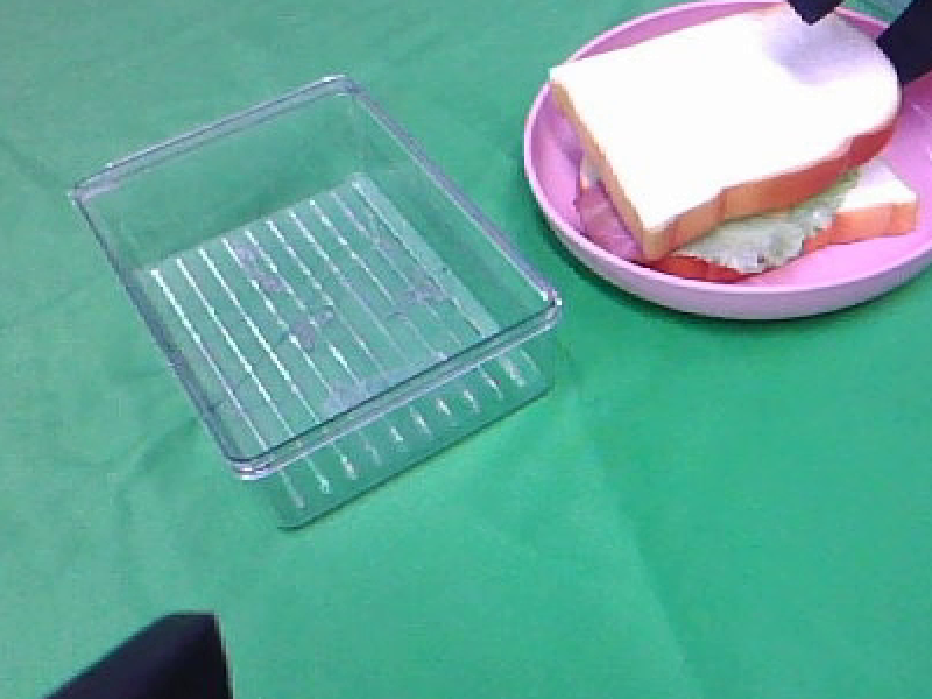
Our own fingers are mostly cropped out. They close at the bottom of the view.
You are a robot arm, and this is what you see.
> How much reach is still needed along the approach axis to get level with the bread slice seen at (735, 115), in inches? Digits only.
15.6
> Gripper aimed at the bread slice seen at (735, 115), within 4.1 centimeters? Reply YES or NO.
NO
